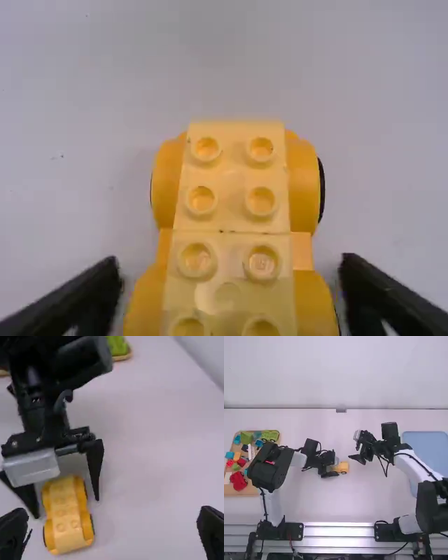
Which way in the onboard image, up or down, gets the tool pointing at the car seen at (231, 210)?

up

